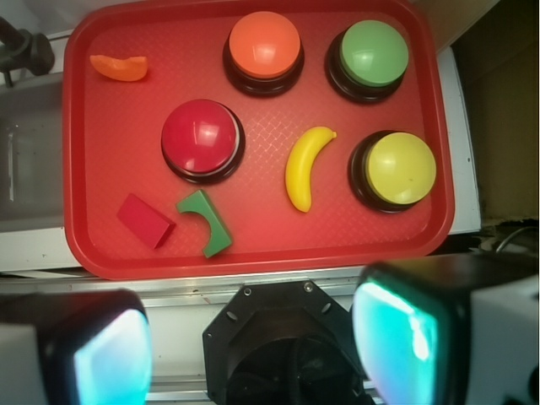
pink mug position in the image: not in frame
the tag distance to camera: not found
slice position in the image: (120, 66)
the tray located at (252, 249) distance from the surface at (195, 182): 9.2 centimetres
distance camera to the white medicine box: not in the image
